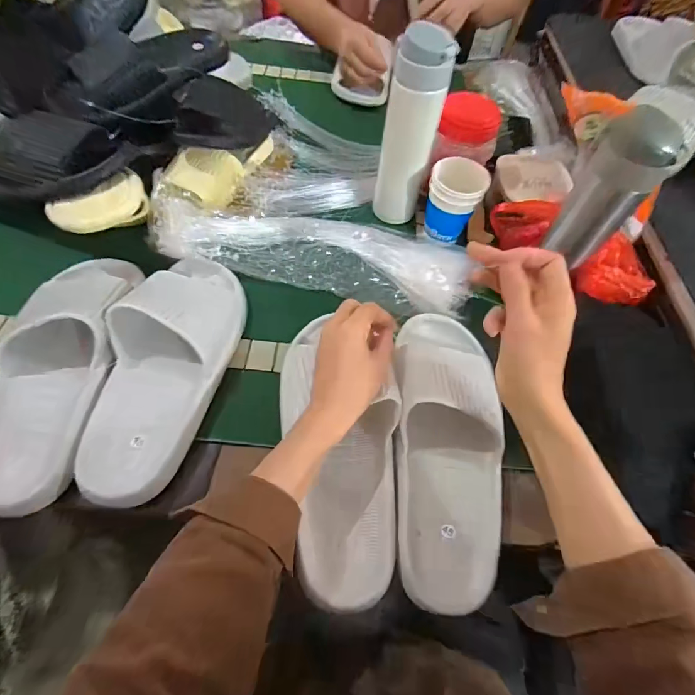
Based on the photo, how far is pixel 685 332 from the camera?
1.315 feet

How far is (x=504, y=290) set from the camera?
32.1cm

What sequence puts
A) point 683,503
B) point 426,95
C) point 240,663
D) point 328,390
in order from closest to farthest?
point 240,663, point 328,390, point 683,503, point 426,95

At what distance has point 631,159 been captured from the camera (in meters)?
0.368

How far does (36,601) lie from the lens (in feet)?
1.611

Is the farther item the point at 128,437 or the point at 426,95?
the point at 426,95

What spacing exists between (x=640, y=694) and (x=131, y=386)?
45.3 cm

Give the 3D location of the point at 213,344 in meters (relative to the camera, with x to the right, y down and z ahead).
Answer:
(-0.141, -0.003, 0.415)

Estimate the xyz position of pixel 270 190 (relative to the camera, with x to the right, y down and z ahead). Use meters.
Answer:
(-0.113, -0.230, 0.573)

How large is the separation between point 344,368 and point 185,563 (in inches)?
7.16

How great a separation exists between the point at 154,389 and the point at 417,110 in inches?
16.93

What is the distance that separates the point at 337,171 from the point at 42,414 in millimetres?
521

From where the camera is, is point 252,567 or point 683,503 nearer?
point 252,567

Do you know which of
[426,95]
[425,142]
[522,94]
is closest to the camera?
[426,95]

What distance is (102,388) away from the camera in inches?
15.14

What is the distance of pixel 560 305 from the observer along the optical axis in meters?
0.302

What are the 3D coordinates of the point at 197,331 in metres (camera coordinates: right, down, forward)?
(-0.157, -0.017, 0.409)

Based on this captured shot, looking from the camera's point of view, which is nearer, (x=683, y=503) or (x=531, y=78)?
(x=683, y=503)

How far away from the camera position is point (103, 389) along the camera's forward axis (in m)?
0.384

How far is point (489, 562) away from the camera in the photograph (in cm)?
33.8

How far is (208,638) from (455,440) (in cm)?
26.3

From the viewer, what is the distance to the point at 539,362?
0.968 ft

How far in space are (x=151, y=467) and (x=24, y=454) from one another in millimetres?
136
